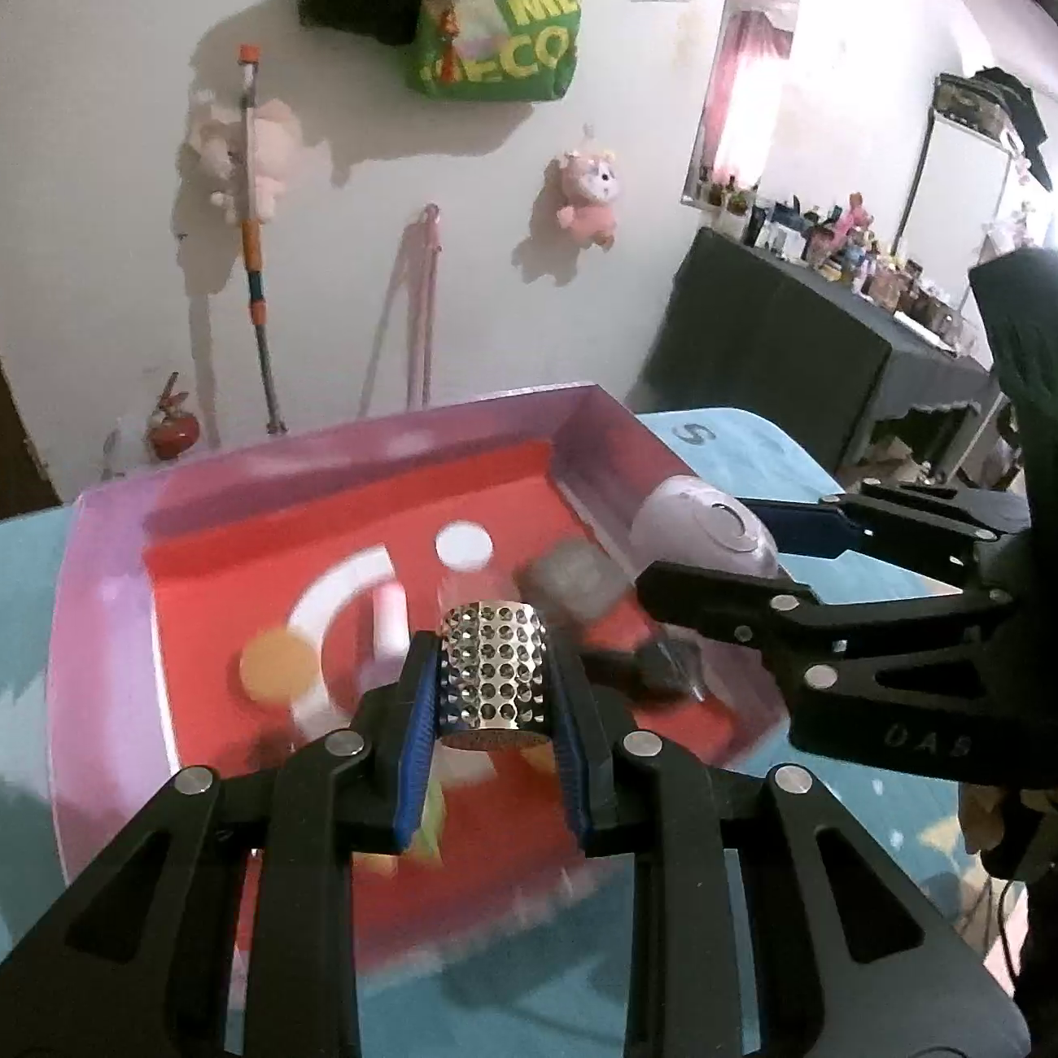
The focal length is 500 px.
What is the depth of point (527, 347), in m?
1.313
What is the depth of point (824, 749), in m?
0.076
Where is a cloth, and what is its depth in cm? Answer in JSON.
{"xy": [771, 339], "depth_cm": 105.4}
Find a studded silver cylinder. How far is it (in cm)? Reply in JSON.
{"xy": [491, 655], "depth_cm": 10.6}
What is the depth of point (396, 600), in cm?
24.3
